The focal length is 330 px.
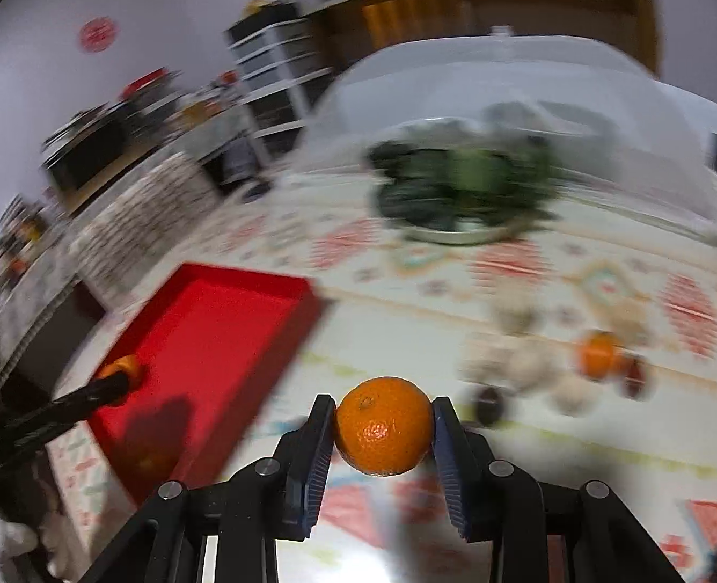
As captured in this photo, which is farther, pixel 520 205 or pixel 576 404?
pixel 520 205

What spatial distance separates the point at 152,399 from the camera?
0.275 meters

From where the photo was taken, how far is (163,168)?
2.266 ft

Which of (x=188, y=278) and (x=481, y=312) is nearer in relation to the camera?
(x=481, y=312)

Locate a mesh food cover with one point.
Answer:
[519,88]

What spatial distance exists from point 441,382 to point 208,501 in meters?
0.178

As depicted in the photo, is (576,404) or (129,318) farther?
(129,318)

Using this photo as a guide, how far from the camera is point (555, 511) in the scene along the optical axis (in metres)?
0.054

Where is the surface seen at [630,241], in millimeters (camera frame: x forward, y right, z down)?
(253, 279, -59)

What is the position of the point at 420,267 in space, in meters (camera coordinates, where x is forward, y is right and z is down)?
(0.306, 0.058, -0.023)

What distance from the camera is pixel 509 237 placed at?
0.303 m

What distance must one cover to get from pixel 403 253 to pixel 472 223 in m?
0.077

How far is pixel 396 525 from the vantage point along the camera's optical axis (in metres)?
0.152

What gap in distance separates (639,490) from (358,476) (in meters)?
0.180

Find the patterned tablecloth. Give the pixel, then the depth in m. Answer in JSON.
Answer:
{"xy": [572, 475], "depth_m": 0.139}

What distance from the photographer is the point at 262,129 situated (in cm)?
149.5

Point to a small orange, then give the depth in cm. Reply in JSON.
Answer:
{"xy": [598, 353], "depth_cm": 16.4}

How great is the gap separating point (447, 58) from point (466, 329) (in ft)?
1.418

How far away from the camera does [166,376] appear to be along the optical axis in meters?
0.293

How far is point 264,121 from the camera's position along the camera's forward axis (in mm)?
1465
